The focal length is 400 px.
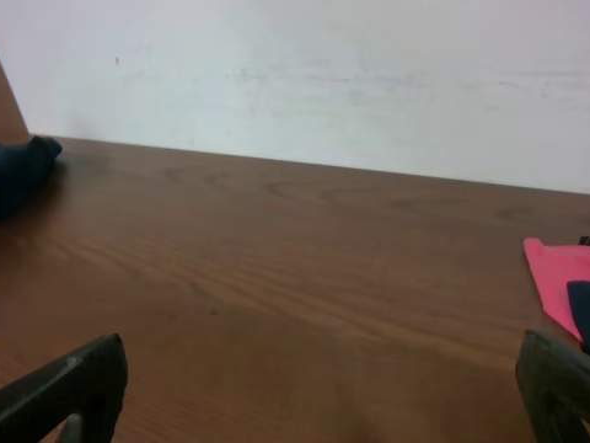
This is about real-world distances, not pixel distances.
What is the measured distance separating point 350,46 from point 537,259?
14.76 inches

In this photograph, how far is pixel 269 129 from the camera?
2.258 ft

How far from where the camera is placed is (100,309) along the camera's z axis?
39.7cm

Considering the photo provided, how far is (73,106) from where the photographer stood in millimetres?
873

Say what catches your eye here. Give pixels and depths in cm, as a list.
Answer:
- white wall (358, 74): 57.7 cm

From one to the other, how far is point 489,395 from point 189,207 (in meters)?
0.439

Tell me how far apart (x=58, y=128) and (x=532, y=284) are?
98.3cm

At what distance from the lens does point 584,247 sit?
40.3 centimetres

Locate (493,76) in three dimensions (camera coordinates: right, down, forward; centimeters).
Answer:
(25.9, -18.8, 50.2)

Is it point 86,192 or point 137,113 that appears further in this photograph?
point 137,113

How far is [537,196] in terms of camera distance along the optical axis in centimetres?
52.4

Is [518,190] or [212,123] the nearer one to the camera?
[518,190]

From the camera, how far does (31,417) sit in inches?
2.70

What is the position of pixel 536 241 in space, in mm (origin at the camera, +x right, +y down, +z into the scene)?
(265, 22, 420)

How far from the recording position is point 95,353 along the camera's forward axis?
0.086 m

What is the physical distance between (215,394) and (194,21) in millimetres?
582

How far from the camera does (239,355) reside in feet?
1.092

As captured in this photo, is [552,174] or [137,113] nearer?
[552,174]
